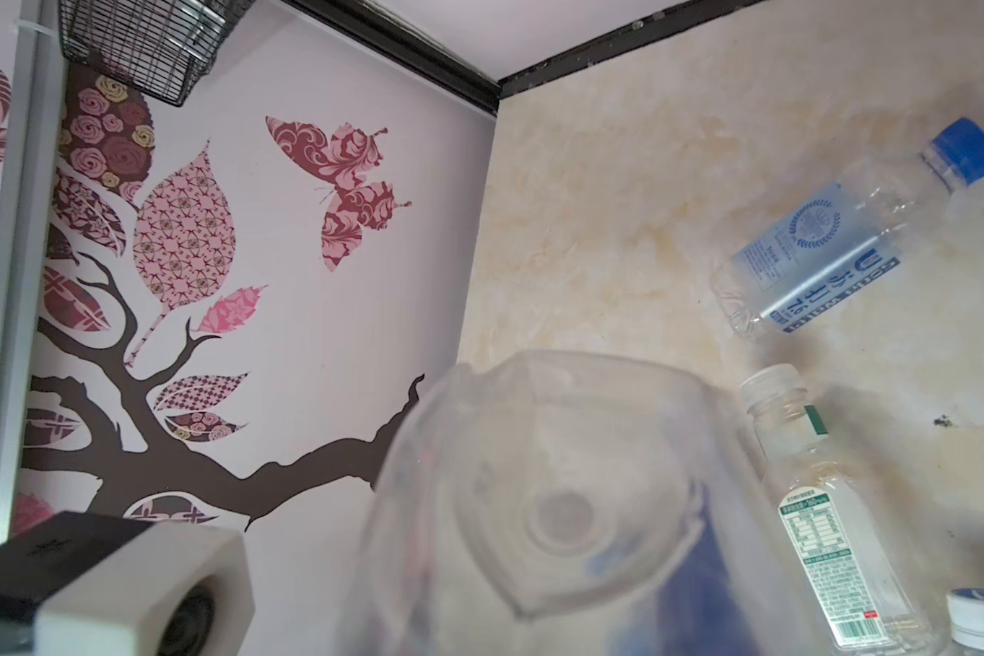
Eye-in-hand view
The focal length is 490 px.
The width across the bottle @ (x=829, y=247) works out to 6.0 cm.
